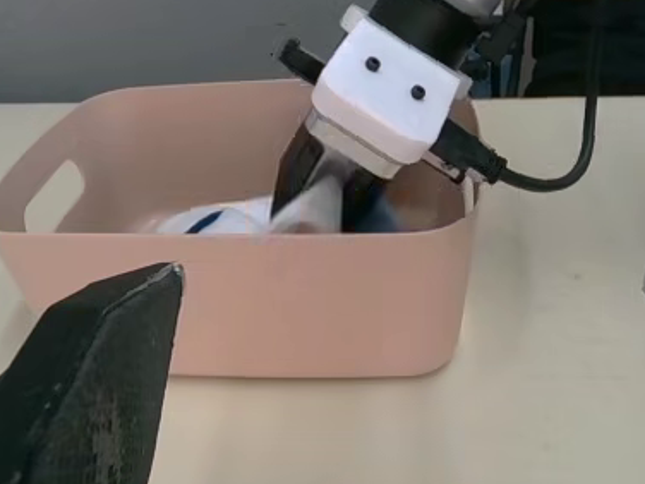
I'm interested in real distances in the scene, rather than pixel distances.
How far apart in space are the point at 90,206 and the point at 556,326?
0.930ft

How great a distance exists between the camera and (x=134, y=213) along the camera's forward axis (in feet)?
1.488

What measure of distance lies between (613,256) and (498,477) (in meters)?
0.167

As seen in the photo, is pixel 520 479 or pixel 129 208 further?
pixel 129 208

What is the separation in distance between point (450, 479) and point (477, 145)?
5.56 inches

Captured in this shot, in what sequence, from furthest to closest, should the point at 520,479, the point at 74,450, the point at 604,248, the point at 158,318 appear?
the point at 604,248
the point at 520,479
the point at 158,318
the point at 74,450

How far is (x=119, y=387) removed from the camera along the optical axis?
0.246ft

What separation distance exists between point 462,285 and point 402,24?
0.115 meters

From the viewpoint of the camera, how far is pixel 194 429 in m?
0.323

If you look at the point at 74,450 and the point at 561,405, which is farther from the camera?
the point at 561,405

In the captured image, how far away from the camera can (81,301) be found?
0.261 ft

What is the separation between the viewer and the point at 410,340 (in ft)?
1.025

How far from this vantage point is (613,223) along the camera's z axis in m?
0.413

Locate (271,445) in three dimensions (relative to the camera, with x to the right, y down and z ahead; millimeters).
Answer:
(-23, 92, 313)

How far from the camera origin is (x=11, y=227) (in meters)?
0.342

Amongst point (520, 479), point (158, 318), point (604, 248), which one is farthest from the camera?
point (604, 248)

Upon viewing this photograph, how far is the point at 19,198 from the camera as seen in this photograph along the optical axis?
0.357 m

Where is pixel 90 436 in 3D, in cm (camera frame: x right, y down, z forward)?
(-2.3, 1.9, 6.8)

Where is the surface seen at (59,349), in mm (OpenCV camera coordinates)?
(-27, 11, 70)

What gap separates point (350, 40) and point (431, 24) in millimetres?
35

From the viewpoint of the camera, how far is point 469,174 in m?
0.275

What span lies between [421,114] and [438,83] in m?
0.016

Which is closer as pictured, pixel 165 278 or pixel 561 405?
pixel 165 278
